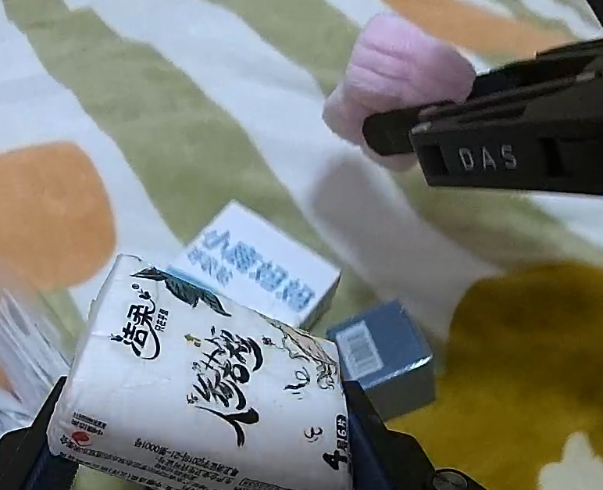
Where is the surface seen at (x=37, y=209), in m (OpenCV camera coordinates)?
(-0.155, -0.023, 0.254)

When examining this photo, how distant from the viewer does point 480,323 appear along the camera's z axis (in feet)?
0.796

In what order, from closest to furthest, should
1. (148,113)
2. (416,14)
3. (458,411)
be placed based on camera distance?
(458,411) → (148,113) → (416,14)

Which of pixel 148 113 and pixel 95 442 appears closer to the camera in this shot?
pixel 95 442

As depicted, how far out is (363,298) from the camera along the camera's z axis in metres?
0.249

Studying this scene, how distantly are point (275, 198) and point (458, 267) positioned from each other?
0.372 feet

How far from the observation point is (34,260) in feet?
0.768

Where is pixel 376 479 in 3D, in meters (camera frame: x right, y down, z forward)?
(0.016, 0.045, 0.085)

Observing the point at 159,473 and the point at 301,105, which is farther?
the point at 301,105

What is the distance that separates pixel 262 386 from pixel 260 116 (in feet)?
0.786

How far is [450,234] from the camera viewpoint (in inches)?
10.92

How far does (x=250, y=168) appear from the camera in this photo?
286 millimetres

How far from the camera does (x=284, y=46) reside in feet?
1.148

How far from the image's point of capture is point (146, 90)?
1.043ft

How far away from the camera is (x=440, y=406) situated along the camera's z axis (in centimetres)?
21.2

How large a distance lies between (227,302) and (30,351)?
12.0 centimetres

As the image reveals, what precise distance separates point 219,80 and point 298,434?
0.283 m

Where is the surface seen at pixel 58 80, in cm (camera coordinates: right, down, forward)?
(-19.2, -13.8, 34.0)

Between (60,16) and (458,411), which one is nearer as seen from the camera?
(458,411)

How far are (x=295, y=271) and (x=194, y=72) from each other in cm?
18.7

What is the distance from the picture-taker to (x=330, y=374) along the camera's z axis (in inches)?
4.36

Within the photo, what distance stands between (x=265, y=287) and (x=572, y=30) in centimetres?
61.5

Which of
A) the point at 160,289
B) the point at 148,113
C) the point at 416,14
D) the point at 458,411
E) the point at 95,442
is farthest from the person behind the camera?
the point at 416,14
